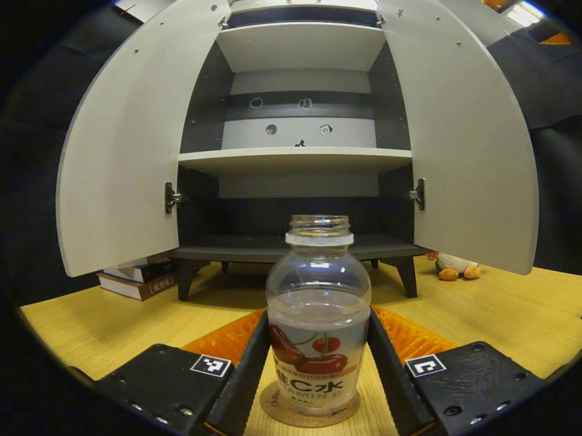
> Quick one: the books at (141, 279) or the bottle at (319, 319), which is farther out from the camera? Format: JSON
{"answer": "books"}
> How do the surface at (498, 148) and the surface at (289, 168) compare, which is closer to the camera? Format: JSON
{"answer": "surface at (498, 148)"}
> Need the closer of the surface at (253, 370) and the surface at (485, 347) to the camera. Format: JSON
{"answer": "surface at (485, 347)"}
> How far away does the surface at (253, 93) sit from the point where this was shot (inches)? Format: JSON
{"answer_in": 24.2}
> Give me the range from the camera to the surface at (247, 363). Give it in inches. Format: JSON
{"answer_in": 3.2}
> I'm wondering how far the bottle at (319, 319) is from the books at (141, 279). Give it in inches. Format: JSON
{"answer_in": 18.2}
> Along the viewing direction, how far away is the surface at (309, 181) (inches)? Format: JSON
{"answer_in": 24.5}
